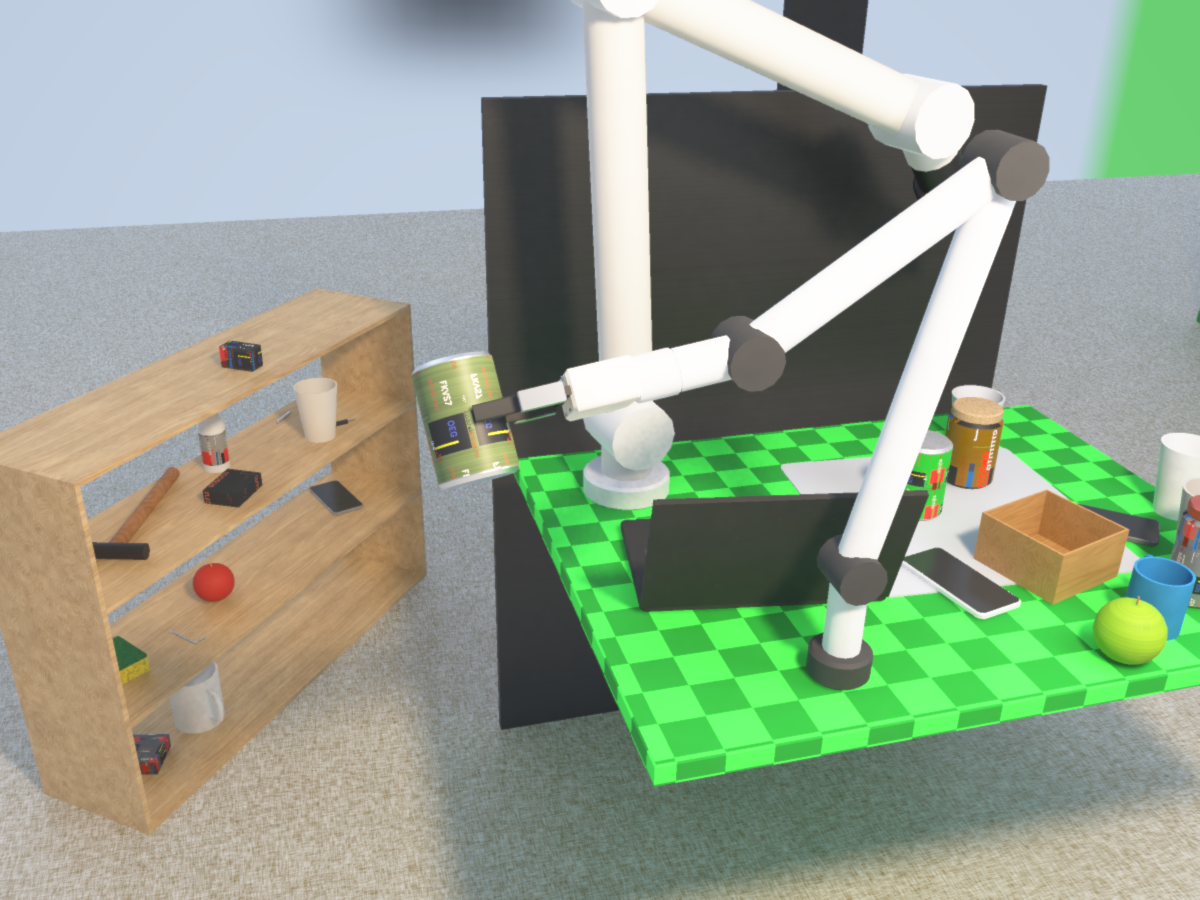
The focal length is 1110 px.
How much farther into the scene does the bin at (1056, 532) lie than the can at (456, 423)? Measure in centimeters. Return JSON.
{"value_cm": 53}

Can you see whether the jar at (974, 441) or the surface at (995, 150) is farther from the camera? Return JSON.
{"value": "jar at (974, 441)"}

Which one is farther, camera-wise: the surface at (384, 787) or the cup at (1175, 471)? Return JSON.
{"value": "surface at (384, 787)"}

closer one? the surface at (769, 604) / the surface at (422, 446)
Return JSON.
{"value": "surface at (769, 604)"}

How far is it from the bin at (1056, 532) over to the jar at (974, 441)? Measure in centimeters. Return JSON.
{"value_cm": 18}

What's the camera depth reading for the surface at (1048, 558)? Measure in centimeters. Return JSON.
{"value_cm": 135}

